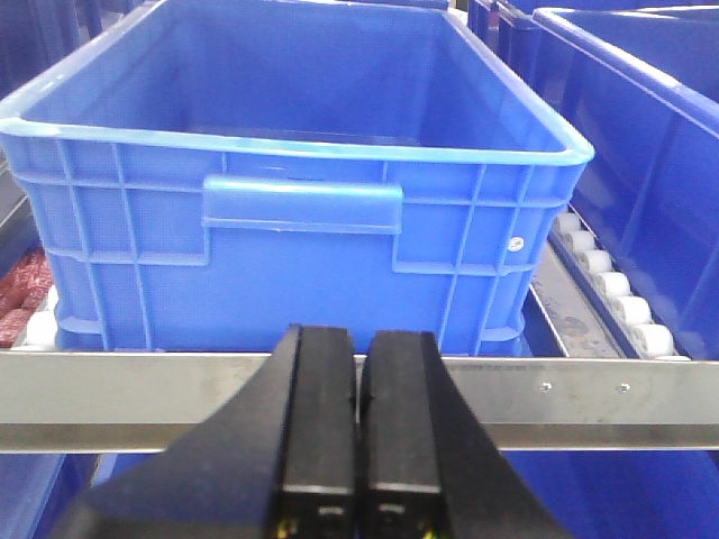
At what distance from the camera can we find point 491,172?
0.997ft

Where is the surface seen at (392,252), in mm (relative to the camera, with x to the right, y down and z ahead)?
(26, 5, 328)

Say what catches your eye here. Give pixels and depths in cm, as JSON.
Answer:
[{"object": "blue crate", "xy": [291, 225], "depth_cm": 30.4}]

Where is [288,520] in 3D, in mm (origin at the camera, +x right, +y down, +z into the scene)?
(-8, 36, 74)

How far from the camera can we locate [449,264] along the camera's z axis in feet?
1.111

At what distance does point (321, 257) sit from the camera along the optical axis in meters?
0.334

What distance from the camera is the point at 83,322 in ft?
1.170

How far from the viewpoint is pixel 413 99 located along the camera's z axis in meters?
0.672

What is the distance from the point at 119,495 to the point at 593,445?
17.44 inches

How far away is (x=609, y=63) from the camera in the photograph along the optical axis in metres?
0.515

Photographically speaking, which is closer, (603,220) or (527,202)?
(527,202)

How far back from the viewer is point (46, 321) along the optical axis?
40.3 centimetres

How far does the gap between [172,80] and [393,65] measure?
0.820 ft

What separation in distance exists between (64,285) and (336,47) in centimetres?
41.8

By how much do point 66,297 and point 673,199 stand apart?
439mm

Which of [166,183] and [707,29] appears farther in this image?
[707,29]

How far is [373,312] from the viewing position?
1.181 feet
